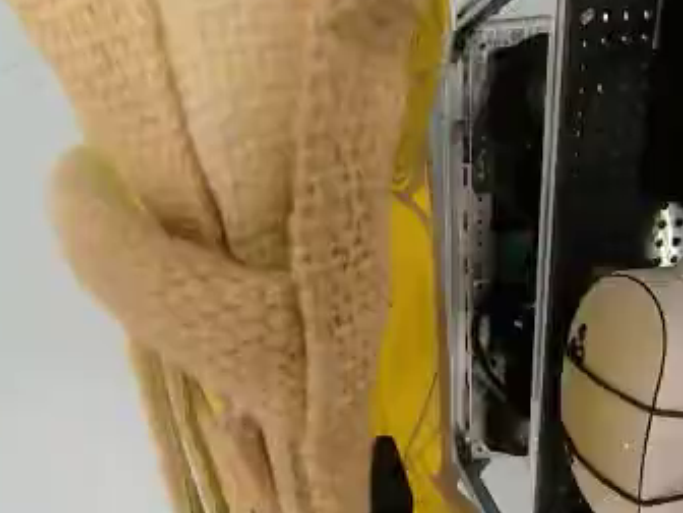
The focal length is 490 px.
Of the point at (578, 257) and the point at (494, 243), the one with the larger depth is the point at (494, 243).
The distance between the lens and the point at (653, 241) is 33.4 centimeters.
The range from the camera to the point at (37, 196) is 60.6 centimeters.
